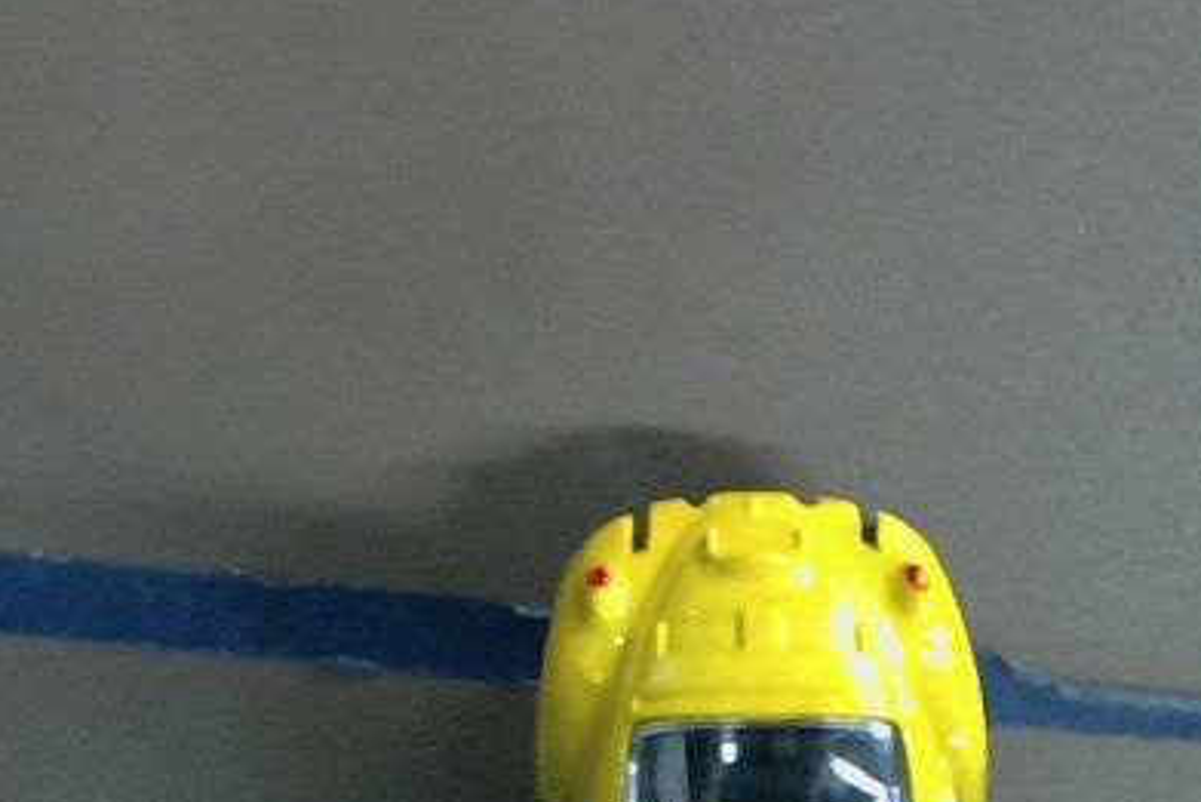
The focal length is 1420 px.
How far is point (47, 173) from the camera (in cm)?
17.7
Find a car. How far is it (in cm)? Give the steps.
Location: (760, 702)
Edges: (539, 719), (984, 719)
Size in the image = 984 - 539 = 445 px
Actual size ≈ 4.4 cm
Depth = focal length · actual size / size in the image = 1420 · 4.4 / 445 = 14.0 cm
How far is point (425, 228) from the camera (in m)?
0.176
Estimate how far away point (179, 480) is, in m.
0.177
